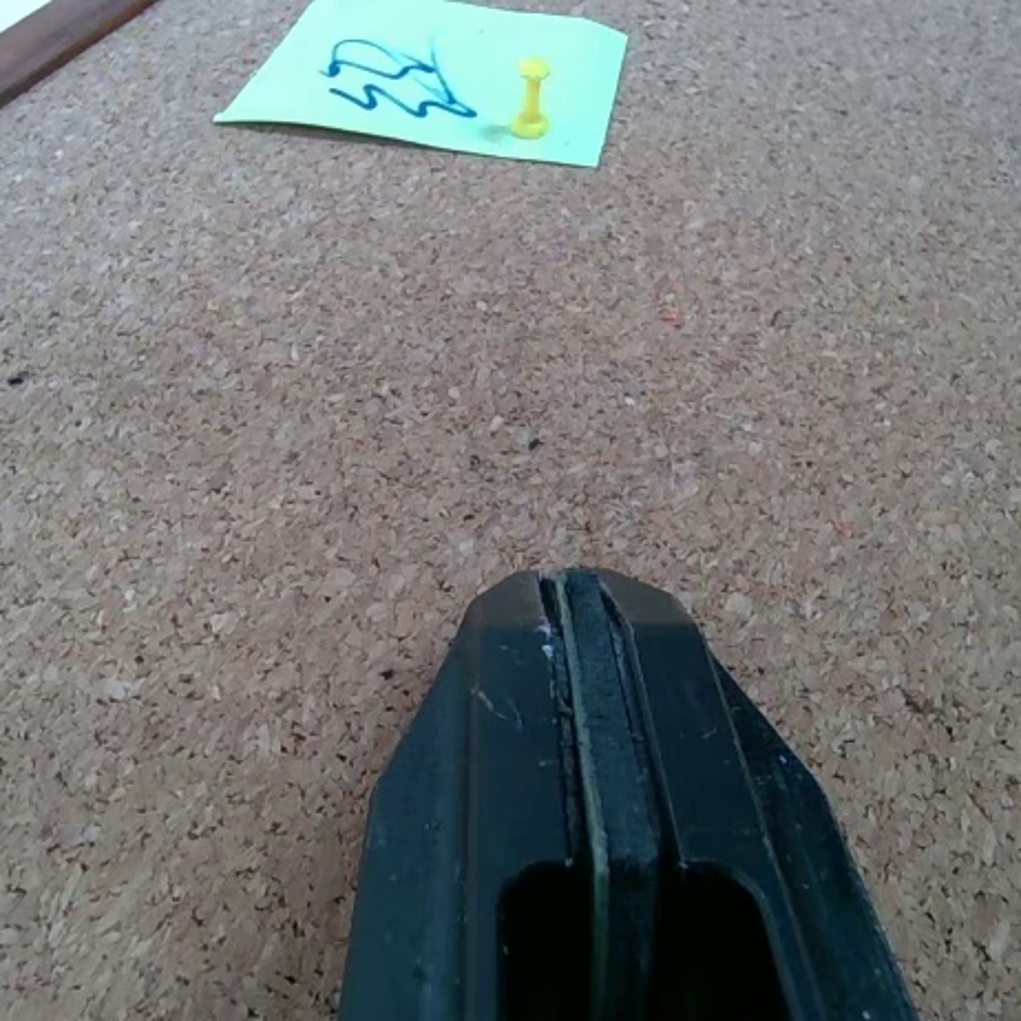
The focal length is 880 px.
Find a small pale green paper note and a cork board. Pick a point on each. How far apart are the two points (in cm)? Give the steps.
Small pale green paper note: pixel (423, 71), depth ≈ 18.3 cm
Cork board: pixel (177, 414), depth ≈ 12.9 cm
Offset in the image plane ≈ 8.7 cm
Depth offset = 18.3 - 12.9 = 5.4 cm
Total distance = sqrt(offset in the image plane^2 + depth offset^2) = sqrt(8.7^2 + 5.4^2) = 10.2 cm
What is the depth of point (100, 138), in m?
0.170
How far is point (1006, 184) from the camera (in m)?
0.161
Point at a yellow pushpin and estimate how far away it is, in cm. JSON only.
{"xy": [531, 122], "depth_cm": 17.2}
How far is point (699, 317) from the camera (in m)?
0.140
